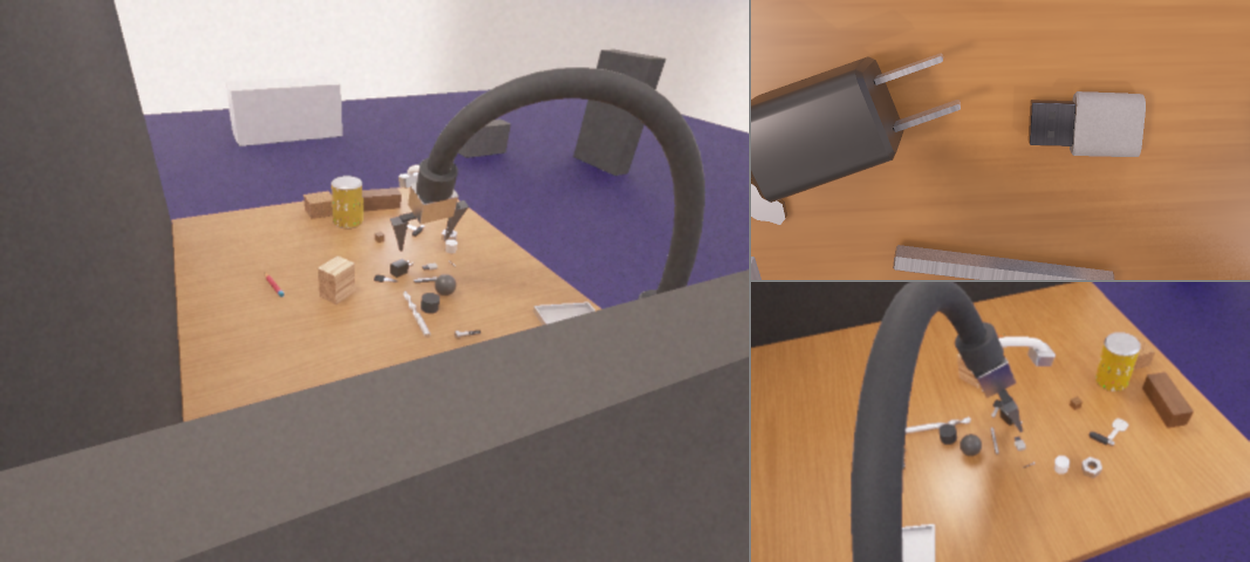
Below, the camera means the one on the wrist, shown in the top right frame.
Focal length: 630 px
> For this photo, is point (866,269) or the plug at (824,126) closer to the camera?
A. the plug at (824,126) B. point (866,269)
A
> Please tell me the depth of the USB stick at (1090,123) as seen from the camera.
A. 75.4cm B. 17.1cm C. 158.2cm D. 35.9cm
B
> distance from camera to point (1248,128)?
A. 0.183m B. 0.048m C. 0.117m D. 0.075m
A
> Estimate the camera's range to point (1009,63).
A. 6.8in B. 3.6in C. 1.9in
A
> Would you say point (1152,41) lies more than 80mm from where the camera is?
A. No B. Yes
B
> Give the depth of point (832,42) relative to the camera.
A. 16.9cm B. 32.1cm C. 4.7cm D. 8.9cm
A
